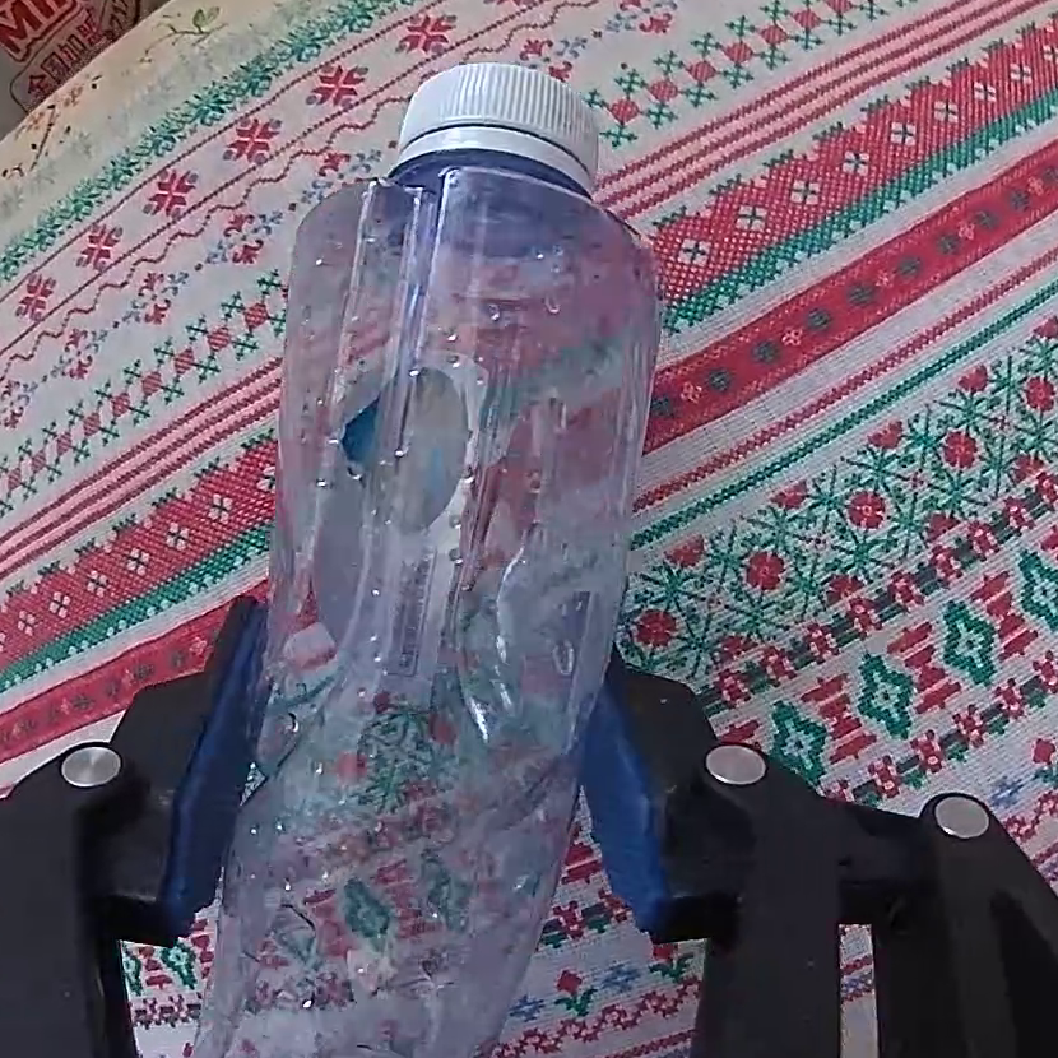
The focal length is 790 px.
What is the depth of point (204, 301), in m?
0.193
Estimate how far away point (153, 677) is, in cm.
16.7
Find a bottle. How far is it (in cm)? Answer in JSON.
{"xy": [471, 337], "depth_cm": 9.7}
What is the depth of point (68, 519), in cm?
19.0
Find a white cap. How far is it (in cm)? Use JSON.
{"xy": [471, 106], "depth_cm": 11.3}
